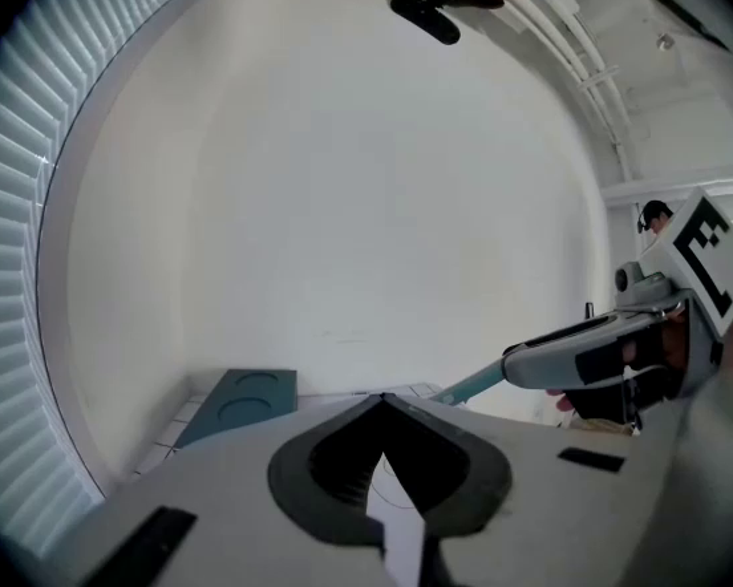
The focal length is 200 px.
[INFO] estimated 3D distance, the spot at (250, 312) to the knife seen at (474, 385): 403 mm
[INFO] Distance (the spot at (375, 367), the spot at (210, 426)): 348 mm
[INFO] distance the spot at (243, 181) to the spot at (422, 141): 470 mm
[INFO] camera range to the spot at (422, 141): 476 mm
